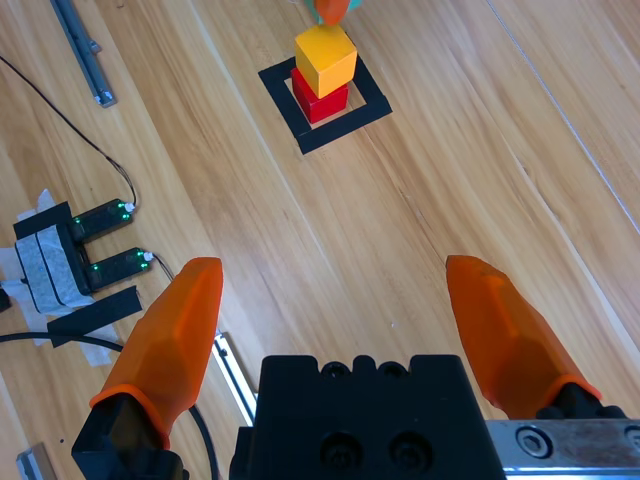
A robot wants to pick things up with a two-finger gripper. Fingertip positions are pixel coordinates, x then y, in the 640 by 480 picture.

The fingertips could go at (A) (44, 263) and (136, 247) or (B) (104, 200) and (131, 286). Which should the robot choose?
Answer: B

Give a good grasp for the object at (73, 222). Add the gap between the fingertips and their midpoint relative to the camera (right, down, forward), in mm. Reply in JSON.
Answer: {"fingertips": [[74, 213], [109, 297]], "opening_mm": 90, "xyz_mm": [-216, 6, 368]}

